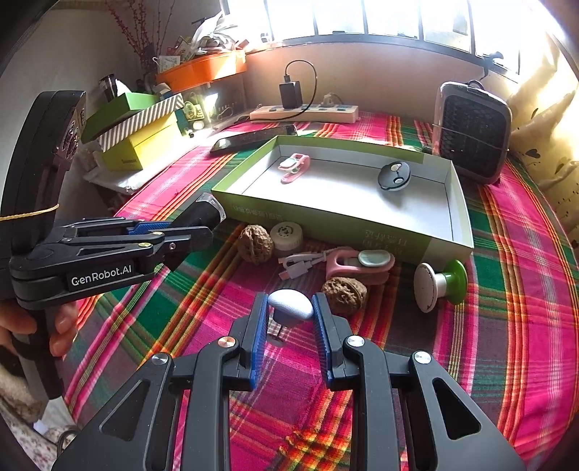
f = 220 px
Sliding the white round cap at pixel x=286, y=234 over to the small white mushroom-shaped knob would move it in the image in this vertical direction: down.
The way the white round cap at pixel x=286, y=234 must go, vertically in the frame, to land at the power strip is up.
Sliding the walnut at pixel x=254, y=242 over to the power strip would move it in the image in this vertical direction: up.
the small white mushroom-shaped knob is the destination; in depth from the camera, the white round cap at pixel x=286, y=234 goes closer
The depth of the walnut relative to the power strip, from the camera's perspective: closer.
